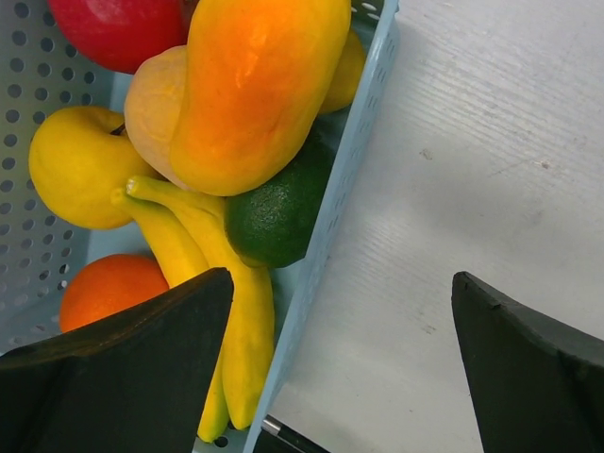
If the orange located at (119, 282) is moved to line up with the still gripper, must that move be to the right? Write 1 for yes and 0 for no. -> 1
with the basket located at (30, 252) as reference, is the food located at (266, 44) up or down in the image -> up
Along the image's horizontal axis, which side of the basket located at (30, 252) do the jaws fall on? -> right
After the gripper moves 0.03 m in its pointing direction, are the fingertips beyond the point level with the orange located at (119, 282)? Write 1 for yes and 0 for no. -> 0
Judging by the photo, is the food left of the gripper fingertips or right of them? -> left
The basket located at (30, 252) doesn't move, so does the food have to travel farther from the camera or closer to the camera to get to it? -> farther
